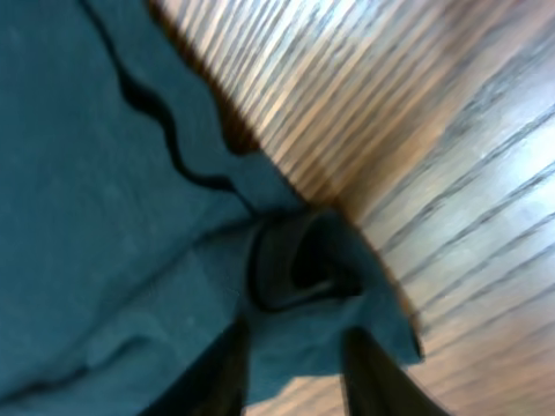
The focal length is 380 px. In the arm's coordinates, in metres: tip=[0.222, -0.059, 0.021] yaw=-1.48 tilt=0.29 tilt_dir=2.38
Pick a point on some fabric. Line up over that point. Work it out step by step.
Fabric: pixel (118, 235)
Going straight down, the gripper lands at: (309, 283)
Error right in the image ≈ -0.073 m
Error up in the image ≈ -0.003 m
Image right, in the arm's axes = (cos(yaw), sin(yaw)) = (cos(-1.48), sin(-1.48)) = (0.091, -0.996)
Image up, in the arm's axes = (-sin(yaw), cos(yaw)) = (0.996, 0.091)
Move = error right × image right + error up × image up = -0.073 × (0.091, -0.996) + (-0.003) × (0.996, 0.091) = (-0.010, 0.072) m
New position = tip + move = (0.222, -0.059) + (-0.010, 0.072) = (0.212, 0.013) m
Distance to move = √((-0.010)² + 0.072²) = 0.073 m
Lined up already (within 0.02 m)? 0.073 ≥ 0.02, so no
